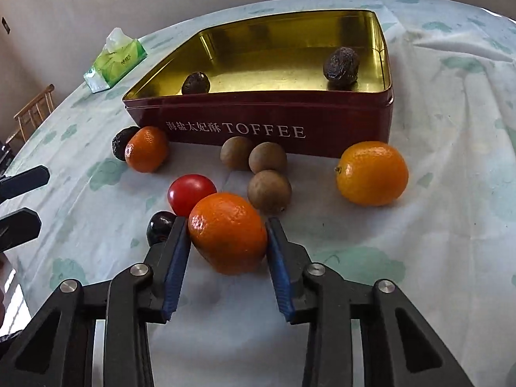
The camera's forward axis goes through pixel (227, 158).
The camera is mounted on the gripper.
Prompt: Output the position of the green tissue pack relative to the camera: x, y, z in mm, axes x right, y down, z forward.
Response: (-233, -246, 463)

